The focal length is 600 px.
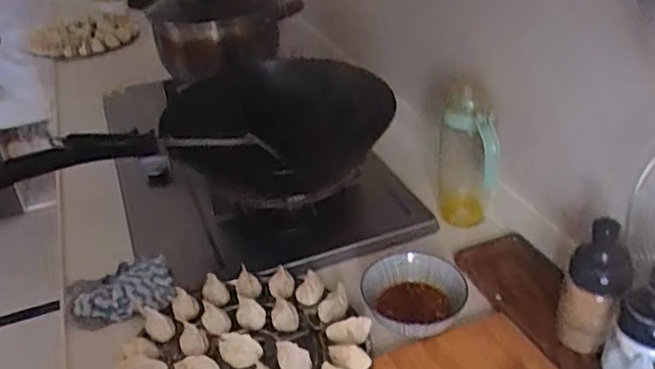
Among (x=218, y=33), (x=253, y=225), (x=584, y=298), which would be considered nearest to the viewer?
(x=584, y=298)

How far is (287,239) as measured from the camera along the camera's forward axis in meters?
0.955

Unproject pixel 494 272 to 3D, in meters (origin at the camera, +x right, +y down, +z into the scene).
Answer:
(0.222, 0.117, 0.802)

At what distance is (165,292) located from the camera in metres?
0.755

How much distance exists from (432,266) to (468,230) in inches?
6.66

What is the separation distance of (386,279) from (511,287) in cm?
17.4

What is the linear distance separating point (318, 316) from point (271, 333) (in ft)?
0.188

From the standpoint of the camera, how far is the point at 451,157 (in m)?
0.870

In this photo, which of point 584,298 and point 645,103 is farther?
point 584,298

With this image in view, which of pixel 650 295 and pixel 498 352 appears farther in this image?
pixel 498 352

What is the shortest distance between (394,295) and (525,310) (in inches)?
6.65

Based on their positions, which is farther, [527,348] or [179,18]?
[179,18]

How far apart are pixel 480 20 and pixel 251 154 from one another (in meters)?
0.604

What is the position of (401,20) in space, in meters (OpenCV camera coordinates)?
(0.170, -0.380, 1.395)

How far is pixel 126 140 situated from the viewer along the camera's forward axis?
2.495 ft

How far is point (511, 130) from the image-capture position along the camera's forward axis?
3.711ft

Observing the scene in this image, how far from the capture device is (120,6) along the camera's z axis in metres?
2.135

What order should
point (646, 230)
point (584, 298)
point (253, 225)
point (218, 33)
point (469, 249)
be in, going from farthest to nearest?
point (218, 33) > point (253, 225) > point (469, 249) > point (584, 298) > point (646, 230)

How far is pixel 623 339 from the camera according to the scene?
563 millimetres

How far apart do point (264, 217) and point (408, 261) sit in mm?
271

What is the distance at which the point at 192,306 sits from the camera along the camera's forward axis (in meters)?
0.715

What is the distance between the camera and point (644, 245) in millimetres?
531

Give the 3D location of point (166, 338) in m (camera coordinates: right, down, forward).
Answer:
(-0.185, 0.177, 0.691)
